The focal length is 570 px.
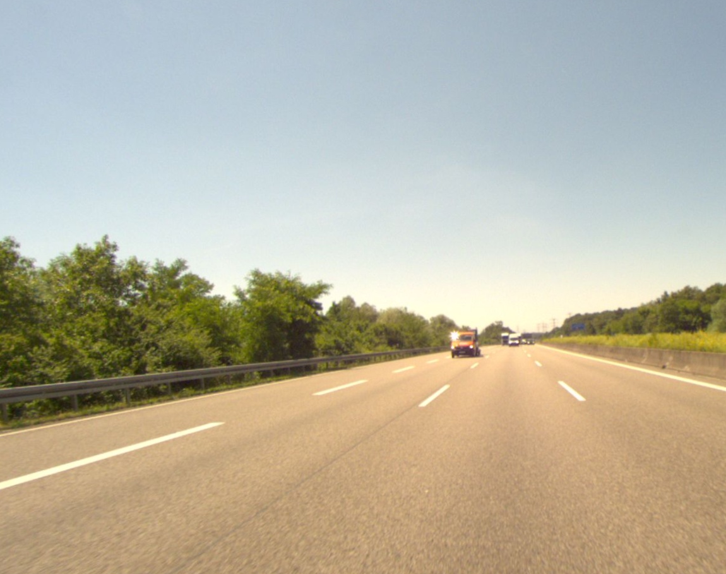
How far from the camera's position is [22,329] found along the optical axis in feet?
70.5

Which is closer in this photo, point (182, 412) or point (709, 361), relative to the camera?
point (182, 412)

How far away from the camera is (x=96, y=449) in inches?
429

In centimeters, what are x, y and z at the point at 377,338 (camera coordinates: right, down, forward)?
(220, 582, 6425)

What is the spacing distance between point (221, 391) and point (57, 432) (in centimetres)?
841

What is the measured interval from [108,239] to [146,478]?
23.2 meters

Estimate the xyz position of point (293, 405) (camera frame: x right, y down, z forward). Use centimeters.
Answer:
(-168, 327, 1627)

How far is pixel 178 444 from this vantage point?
1082 centimetres

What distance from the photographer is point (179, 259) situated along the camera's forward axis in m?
33.4

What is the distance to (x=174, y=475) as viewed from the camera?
8.13m

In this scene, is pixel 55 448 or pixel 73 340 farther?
pixel 73 340

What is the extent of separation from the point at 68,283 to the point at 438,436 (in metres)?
24.0

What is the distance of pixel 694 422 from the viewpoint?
8.97 m

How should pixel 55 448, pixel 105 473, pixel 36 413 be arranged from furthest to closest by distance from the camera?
pixel 36 413
pixel 55 448
pixel 105 473

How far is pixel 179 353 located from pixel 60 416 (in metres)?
5.68

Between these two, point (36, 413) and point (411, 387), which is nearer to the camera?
point (36, 413)

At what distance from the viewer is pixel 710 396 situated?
12.2m

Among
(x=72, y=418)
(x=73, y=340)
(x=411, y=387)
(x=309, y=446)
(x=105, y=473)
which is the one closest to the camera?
(x=105, y=473)

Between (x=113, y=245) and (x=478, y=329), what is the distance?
1495 inches

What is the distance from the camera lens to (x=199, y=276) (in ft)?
114

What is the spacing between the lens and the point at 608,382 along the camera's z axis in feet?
57.8

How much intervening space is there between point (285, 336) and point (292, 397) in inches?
523

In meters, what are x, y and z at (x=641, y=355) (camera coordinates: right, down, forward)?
(14.97, 3.59, 28.13)
